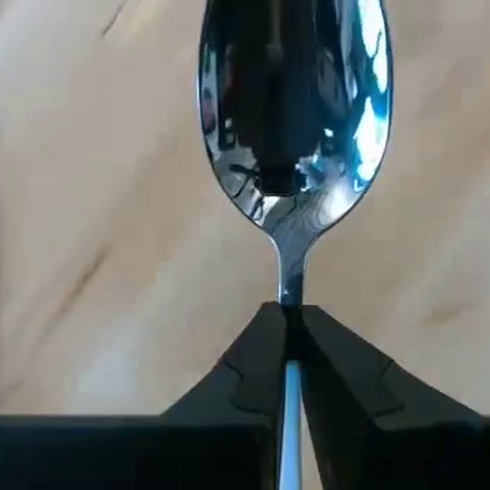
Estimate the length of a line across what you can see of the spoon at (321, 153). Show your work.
Real size ≈ 4.2 cm
Endpoints: (208, 153), (383, 153)
Apparent size = 383 − 208 = 175 px
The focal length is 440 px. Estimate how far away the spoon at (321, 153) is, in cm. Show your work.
Distance from the camera = focal length × real size ÷ apparent size = 440 × 4.2 ÷ 175 = 10.6 cm
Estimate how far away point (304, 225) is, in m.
0.106
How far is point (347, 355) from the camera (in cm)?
7.6
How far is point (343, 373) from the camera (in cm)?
6.9
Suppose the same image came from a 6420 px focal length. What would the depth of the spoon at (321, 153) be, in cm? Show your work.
Distance from the camera = focal length × real size ÷ apparent size = 6420 × 4.2 ÷ 175 = 154.1 cm
